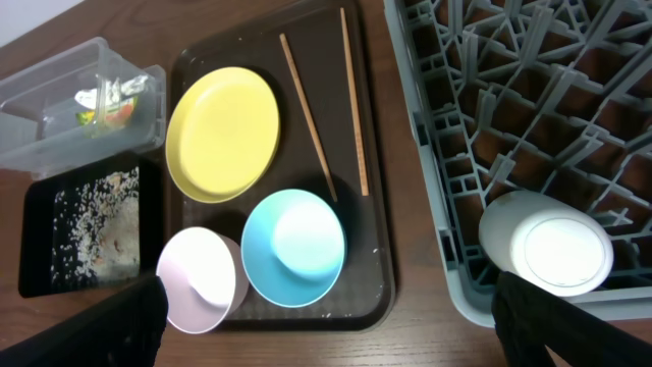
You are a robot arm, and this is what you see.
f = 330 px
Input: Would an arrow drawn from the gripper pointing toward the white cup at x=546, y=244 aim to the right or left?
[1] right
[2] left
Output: 1
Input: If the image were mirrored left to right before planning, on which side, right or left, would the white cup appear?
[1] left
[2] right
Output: 1
